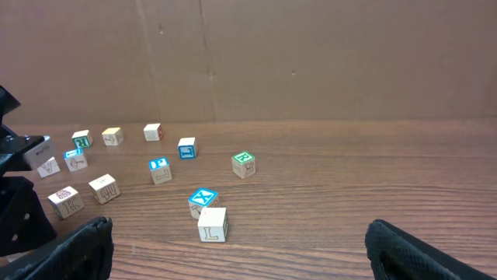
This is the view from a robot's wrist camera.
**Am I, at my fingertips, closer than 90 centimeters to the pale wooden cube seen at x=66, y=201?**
Yes.

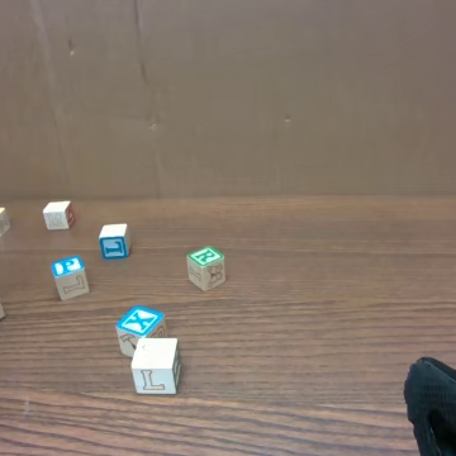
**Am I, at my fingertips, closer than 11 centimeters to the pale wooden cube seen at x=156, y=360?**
No.

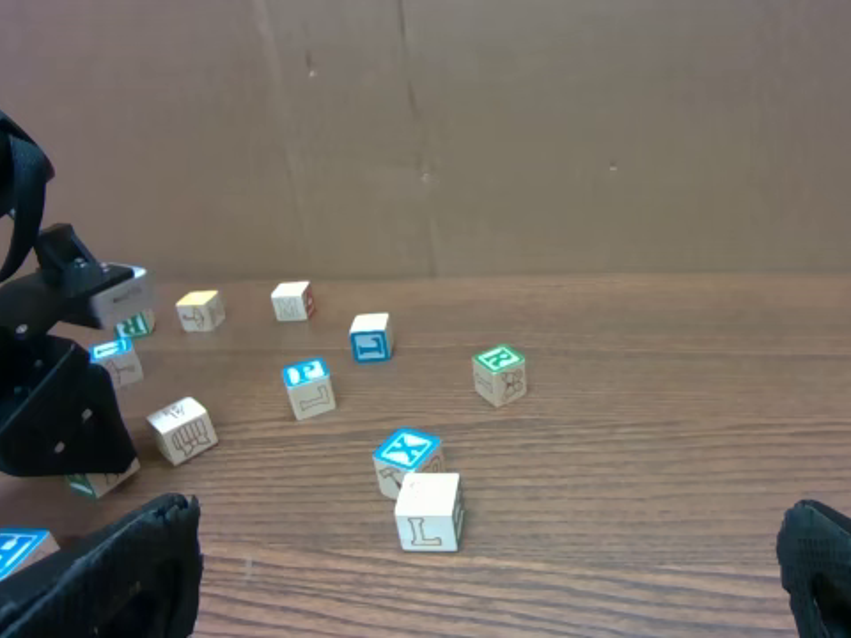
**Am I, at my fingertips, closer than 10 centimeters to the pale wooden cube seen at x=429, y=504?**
No.

